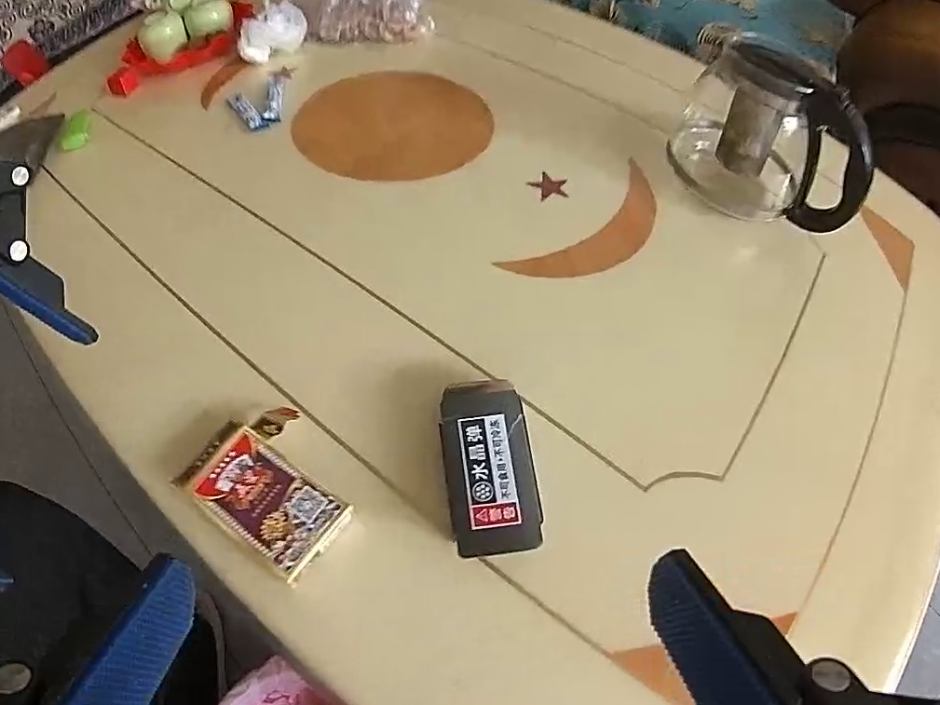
> Judging by the image, how wide do you think the black box is (millimetres)? Tell me briefly.
The black box is approximately 50 mm in width.
> camera to the black box distance pls
In millimetres, please. Tell me briefly.
The range from the camera to the black box is 331 mm.
